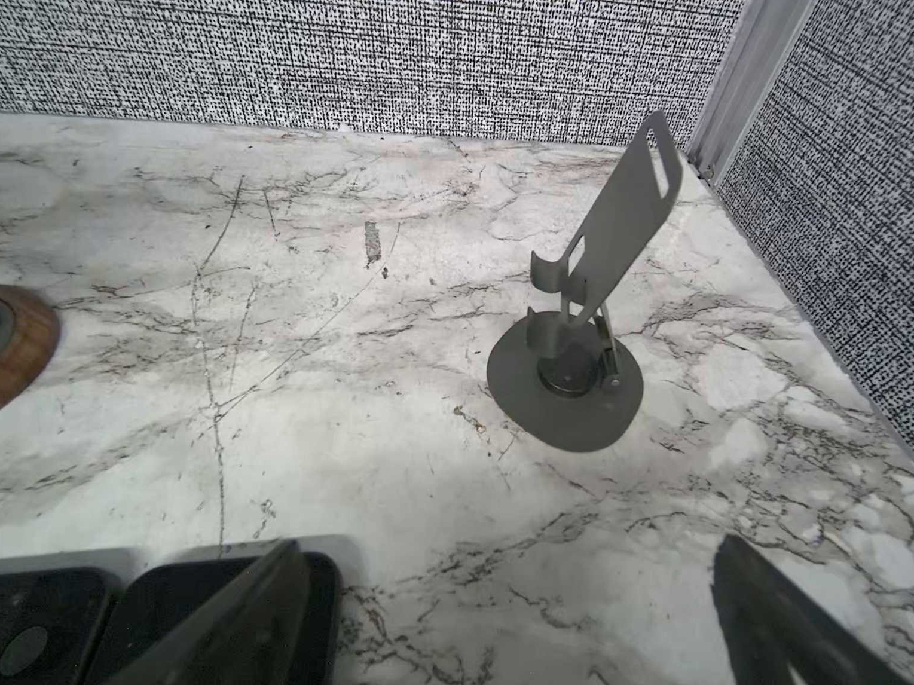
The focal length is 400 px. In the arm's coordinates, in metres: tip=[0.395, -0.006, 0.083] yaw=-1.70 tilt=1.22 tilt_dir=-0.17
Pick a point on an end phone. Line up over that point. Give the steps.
End phone: at (162, 597)
Spot straight below the gripper: (478, 625)
Error right in the picture ≈ -0.108 m
Error up in the picture ≈ 0.005 m
Picture right, in the arm's axes = (cos(yaw), sin(yaw)) = (cos(-1.70), sin(-1.70)) = (-0.129, -0.992)
Picture up, in the arm's axes = (-sin(yaw), cos(yaw)) = (0.992, -0.129)
Move = error right * picture right + error up * picture up = -0.108 * (-0.129, -0.992) + 0.005 * (0.992, -0.129) = (0.019, 0.106) m
New position = tip + move = (0.395, -0.006) + (0.019, 0.106) = (0.414, 0.100) m
Length of the move = sqrt(0.019^2 + 0.106^2) = 0.108 m
Lined up already (within 0.02 m)? 0.108 >= 0.02, so no
